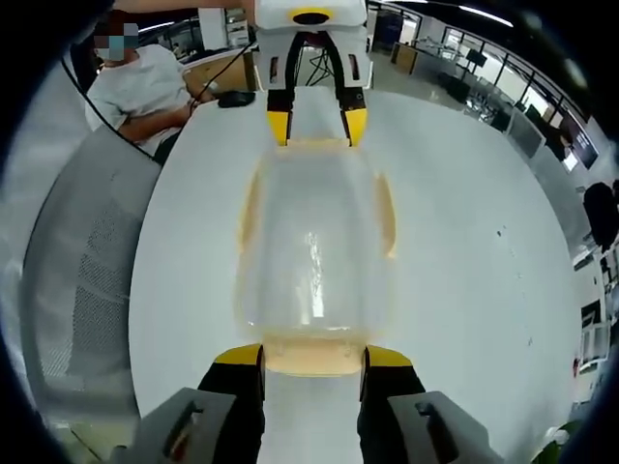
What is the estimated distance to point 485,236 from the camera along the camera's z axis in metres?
0.24

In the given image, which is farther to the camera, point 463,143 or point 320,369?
point 463,143

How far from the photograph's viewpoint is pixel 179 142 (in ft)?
1.06

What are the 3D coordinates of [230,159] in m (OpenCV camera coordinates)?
(-0.129, -0.145, 0.287)

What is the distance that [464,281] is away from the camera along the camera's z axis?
0.21 meters

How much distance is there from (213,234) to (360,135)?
7.85 inches

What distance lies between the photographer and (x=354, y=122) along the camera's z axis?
6.28 inches

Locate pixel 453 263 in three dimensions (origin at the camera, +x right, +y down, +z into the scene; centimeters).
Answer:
(18.5, 1.9, 21.7)

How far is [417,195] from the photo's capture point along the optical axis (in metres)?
0.26

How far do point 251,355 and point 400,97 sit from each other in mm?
675

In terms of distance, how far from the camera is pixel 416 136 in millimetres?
332

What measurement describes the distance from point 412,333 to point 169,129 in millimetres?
912

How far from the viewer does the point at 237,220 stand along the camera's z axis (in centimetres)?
23.7

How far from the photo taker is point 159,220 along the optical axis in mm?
239

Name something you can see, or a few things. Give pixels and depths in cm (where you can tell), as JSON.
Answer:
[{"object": "person", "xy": [145, 87]}, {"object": "clear plastic food container", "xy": [314, 242]}, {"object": "white round table", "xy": [464, 251], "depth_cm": 22.5}]

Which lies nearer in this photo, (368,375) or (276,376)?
(368,375)

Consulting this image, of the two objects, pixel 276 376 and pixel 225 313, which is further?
pixel 225 313

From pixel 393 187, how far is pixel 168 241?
1.050 ft
